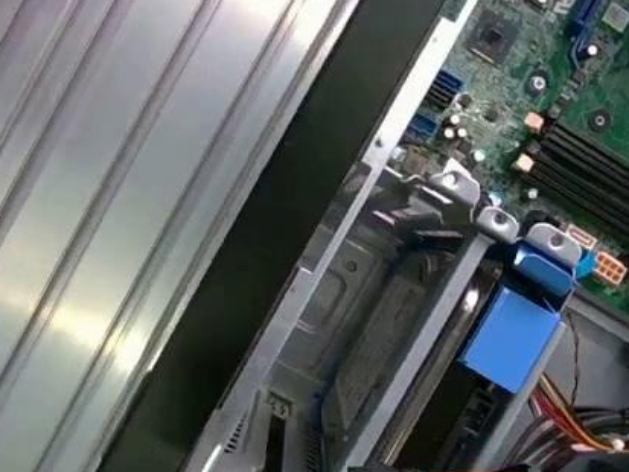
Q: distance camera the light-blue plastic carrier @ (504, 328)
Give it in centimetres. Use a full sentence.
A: The range from the camera to the light-blue plastic carrier @ (504, 328) is 17.5 centimetres.
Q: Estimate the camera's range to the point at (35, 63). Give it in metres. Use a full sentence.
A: From where the picture was taken, the point at (35, 63) is about 0.330 metres away.
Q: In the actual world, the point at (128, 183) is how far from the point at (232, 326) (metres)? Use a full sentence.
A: As the crow flies, the point at (128, 183) to the point at (232, 326) is 0.199 metres.
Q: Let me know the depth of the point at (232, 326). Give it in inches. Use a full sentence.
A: The point at (232, 326) lies at roughly 6.2 inches from the camera.
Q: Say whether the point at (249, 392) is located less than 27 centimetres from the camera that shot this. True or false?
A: True
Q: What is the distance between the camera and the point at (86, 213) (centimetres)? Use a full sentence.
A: In camera coordinates, the point at (86, 213) has a depth of 33.2 centimetres.
